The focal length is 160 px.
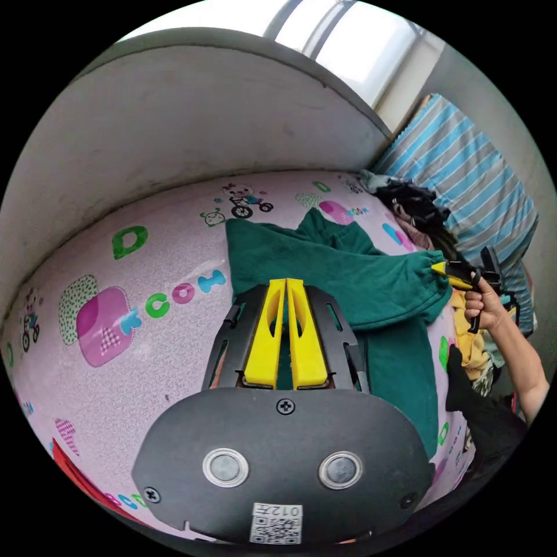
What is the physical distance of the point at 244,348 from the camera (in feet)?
0.241

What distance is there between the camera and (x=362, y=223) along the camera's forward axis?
1.857 feet

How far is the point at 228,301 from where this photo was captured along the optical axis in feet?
0.888

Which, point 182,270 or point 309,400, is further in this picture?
point 182,270

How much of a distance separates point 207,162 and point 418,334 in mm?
780

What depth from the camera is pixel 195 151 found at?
33.0 cm

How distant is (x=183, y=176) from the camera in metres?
0.370

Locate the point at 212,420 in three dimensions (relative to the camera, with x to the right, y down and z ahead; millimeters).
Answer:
(-23, 46, 41)

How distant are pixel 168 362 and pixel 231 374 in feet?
0.699

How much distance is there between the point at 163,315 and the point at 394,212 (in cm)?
111.7

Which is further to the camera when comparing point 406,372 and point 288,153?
point 288,153

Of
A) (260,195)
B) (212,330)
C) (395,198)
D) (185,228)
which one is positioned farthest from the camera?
(395,198)

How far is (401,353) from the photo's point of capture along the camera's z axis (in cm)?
30.4

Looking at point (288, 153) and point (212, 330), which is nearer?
point (212, 330)

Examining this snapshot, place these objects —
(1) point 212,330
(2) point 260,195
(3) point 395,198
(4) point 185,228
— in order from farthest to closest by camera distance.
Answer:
(3) point 395,198, (2) point 260,195, (4) point 185,228, (1) point 212,330

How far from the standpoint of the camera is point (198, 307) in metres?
0.250

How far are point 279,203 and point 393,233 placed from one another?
0.561m

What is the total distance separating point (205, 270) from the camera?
0.285m

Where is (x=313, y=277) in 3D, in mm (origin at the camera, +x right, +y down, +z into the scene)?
(64, -14, 322)

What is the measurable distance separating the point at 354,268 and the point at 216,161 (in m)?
0.509

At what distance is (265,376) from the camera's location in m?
0.063

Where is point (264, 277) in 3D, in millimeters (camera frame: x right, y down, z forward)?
(-28, -12, 276)

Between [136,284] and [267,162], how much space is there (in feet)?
1.941
